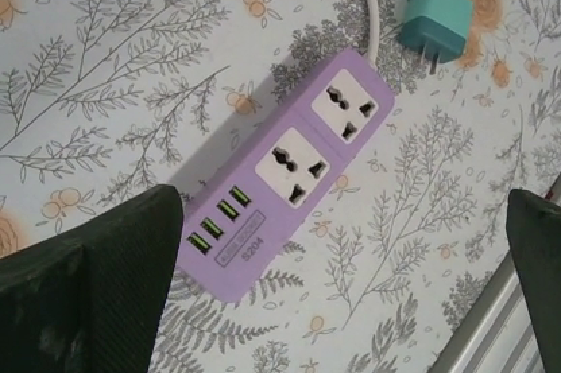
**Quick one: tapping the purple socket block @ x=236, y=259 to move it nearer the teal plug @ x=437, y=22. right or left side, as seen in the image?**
left

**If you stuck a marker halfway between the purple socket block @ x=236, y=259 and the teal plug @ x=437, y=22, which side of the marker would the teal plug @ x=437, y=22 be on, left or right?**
right

